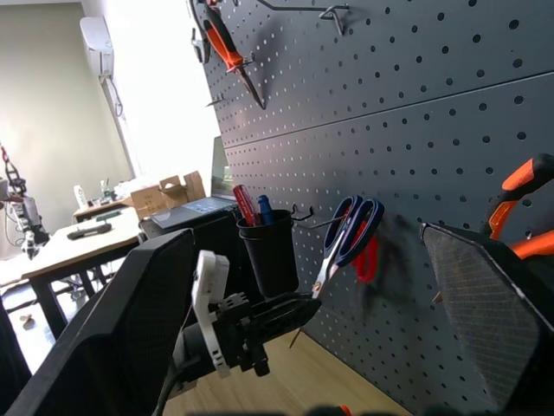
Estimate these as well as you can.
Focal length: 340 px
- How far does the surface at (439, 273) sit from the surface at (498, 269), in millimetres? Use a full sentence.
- The vector from the surface at (498, 269) to the surface at (439, 273) has a length of 28 mm.
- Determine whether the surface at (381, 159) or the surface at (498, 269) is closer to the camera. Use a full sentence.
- Comparing how far the surface at (381, 159) and the surface at (498, 269) are from the camera, the nearer is the surface at (498, 269).
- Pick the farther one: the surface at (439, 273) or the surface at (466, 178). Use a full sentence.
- Checking the surface at (439, 273) against the surface at (466, 178), the farther from the camera turns out to be the surface at (466, 178).
